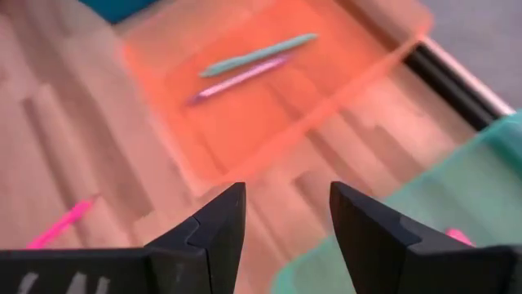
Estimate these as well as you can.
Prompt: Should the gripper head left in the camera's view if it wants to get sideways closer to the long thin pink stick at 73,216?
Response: Yes.

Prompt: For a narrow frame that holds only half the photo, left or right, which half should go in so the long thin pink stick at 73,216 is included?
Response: Left.

